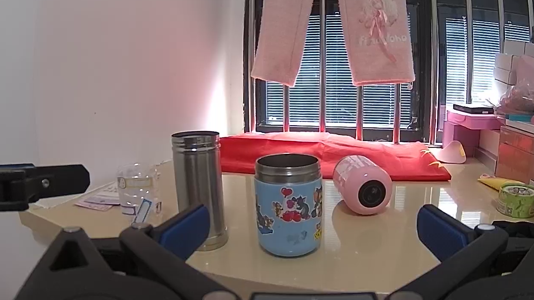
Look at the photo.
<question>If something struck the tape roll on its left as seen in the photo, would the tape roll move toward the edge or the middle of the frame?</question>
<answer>The edge.</answer>
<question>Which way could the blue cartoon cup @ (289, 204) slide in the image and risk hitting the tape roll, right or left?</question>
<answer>Right.</answer>
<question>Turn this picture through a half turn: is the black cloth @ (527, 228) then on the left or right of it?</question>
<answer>Left.</answer>
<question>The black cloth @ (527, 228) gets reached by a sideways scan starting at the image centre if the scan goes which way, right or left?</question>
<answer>Right.</answer>
